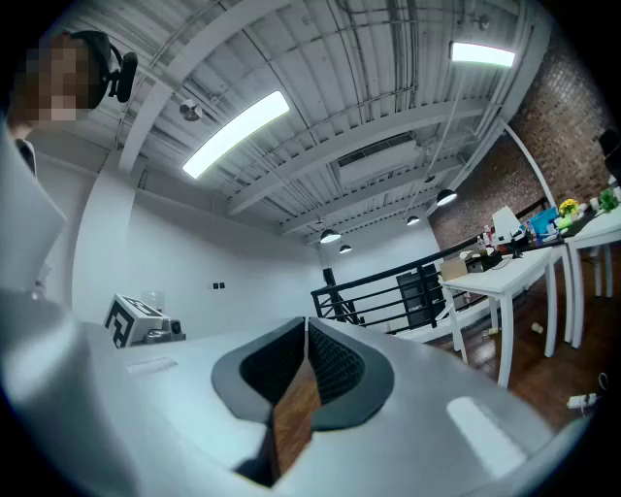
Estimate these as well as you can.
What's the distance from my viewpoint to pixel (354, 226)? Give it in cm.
Close to 556.5 centimetres.

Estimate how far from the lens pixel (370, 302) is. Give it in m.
6.345 metres, roughly.

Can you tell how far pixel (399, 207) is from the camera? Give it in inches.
It's 195.2 inches away.

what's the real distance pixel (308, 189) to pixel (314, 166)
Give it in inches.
Roughly 41.7 inches.

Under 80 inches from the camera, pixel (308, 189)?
No.

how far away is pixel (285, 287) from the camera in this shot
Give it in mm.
It's roughly 3804 millimetres from the lens.

